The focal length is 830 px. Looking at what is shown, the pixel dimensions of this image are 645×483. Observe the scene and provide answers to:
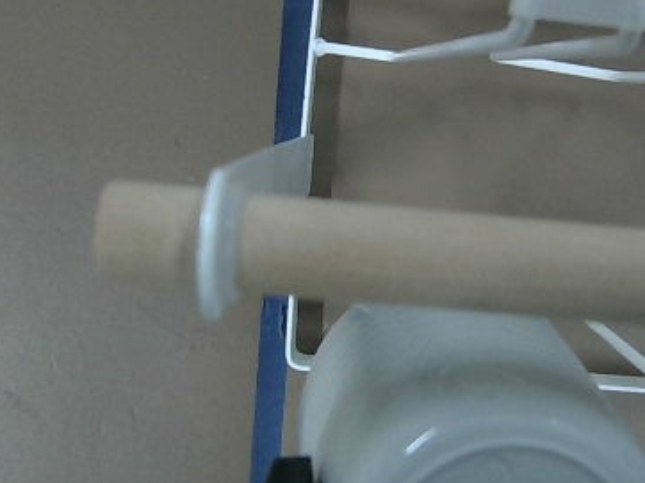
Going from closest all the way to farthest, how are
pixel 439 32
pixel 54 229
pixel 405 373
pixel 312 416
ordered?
1. pixel 405 373
2. pixel 312 416
3. pixel 439 32
4. pixel 54 229

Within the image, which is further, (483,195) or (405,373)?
(483,195)

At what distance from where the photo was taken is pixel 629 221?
0.274 meters

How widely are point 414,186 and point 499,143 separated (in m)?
0.032

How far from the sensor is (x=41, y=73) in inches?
11.07

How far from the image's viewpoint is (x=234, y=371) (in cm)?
29.1

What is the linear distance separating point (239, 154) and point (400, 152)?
54 mm

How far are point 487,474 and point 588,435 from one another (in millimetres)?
17

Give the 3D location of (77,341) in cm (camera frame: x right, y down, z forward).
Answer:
(-8.2, 3.3, 29.3)

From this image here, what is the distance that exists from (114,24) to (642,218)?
0.188 metres

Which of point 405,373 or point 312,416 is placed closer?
point 405,373

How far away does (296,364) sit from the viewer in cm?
28.0

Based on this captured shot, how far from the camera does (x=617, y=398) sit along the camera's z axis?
28.3 cm

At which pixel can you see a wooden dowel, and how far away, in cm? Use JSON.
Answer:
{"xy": [596, 268], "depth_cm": 10.4}

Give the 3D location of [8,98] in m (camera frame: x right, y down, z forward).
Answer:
(-0.102, -0.047, 0.283)

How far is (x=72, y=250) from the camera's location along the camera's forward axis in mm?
289

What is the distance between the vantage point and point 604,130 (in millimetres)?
270

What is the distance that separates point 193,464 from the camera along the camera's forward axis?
0.297 metres
